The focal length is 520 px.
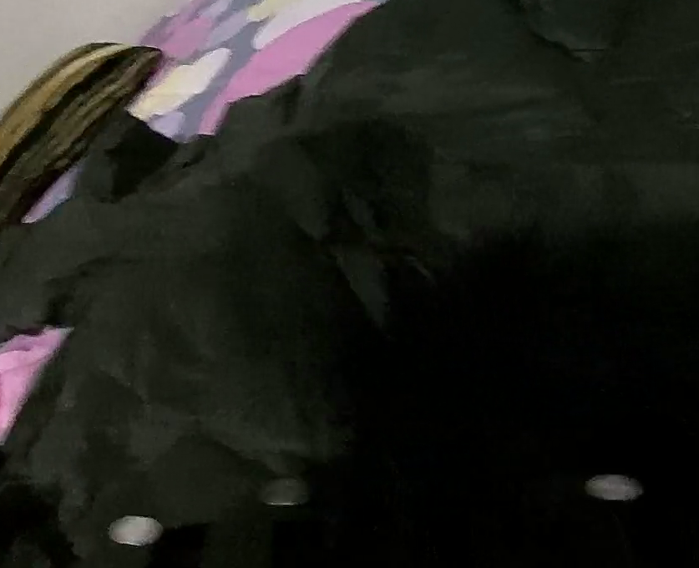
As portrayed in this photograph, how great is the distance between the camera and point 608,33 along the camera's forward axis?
0.19m

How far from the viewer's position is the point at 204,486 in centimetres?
15.1

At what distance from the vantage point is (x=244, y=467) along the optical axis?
151 mm

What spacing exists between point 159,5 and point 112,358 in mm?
1041

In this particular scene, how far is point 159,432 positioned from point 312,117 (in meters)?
0.16

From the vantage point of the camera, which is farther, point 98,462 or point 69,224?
point 69,224

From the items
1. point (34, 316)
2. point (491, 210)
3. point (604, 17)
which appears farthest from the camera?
point (34, 316)

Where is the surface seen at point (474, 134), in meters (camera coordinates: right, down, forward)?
(0.047, -0.058, 0.189)

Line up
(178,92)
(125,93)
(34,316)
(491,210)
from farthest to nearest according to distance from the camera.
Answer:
(125,93) > (178,92) > (34,316) > (491,210)

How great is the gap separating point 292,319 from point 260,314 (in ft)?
0.05

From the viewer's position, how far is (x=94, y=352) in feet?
0.73

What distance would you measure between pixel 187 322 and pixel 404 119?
124 millimetres

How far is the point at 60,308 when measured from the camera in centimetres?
27.0

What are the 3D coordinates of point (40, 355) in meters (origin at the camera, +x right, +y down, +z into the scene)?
(-0.223, 0.050, 0.316)

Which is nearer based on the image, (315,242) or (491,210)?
(491,210)

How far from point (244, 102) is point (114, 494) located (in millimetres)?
241

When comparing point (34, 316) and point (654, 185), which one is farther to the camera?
point (34, 316)

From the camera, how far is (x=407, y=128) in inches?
8.22

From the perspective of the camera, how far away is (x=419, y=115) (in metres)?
0.21

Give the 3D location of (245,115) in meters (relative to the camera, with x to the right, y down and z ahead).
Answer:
(-0.066, -0.100, 0.298)

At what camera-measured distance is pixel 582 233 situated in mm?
143

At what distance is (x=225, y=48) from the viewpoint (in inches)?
18.62

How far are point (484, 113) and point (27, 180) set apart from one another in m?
0.57
